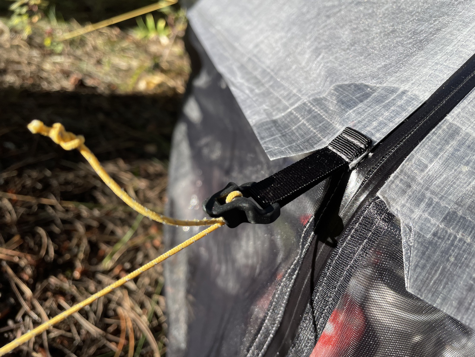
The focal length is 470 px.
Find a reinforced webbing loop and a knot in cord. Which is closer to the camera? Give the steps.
Reinforced webbing loop: at (288, 182), depth ≈ 19.2 cm
Knot in cord: at (57, 134), depth ≈ 17.2 cm
Comparison: 17.2 < 19.2
Closer: knot in cord
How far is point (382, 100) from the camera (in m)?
0.209
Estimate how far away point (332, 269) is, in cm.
20.2
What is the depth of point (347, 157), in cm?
19.6
